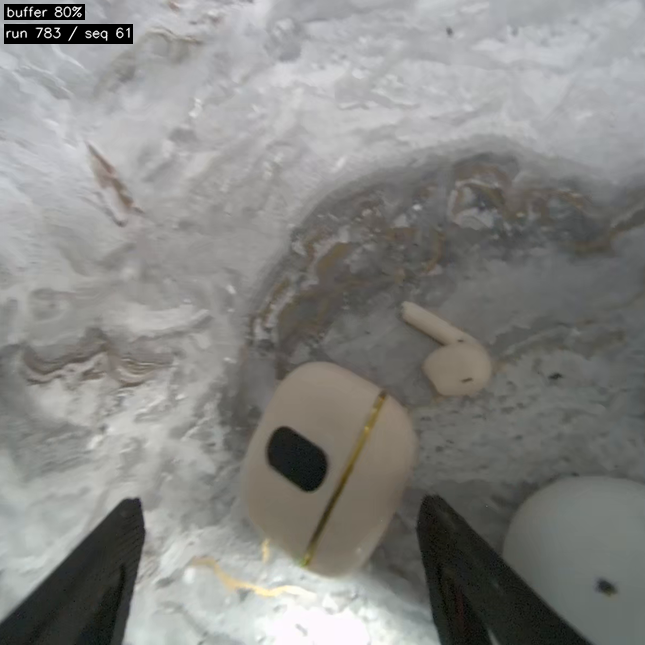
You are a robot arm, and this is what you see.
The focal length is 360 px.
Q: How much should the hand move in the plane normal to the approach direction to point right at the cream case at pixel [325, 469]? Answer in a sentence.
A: The offset is 1.4 centimetres to the right and 0.5 centimetres up.
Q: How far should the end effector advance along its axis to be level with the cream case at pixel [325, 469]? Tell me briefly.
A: Something like 1.0 centimetres.
